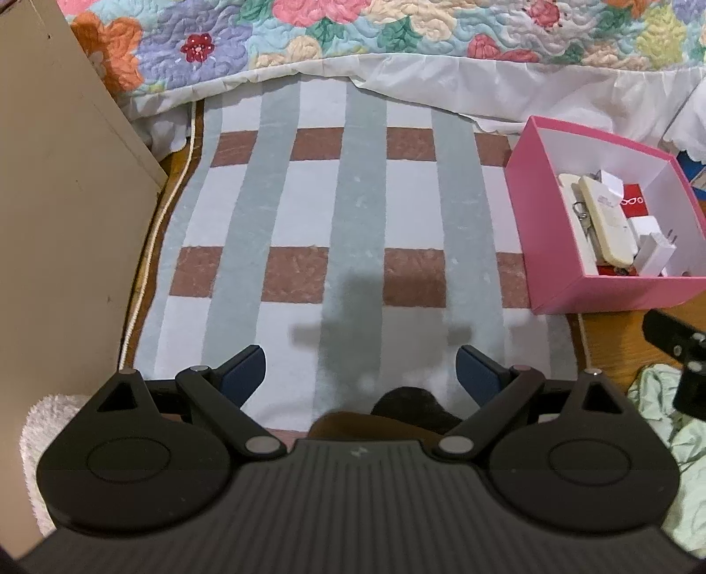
Need depth of the spot at pixel <505, 213> from the camera. (Unit: millimeters)
Answer:
387
Could you check if the spot at pixel <150, 323> is closer to the camera than 640 millimetres? True or false?
Answer:
True.
Need to know the nearer one: the spot at pixel <348, 311> or the spot at pixel <168, 218>.
Answer:
spot at pixel <348, 311>
Compute the depth of the spot at pixel <229, 174> in camera coordinates. (Unit: millimeters)
Answer:
441
Depth reading at the spot at pixel <363, 209>, in millimeters?
Answer:
399
I'd like the distance from the camera to the spot at pixel <160, 256>. (Unit: millimeters)
Answer:
394
Distance of the spot at pixel <363, 209> relative to the spot at pixel <150, 323>, in millimeters?
Answer:
306
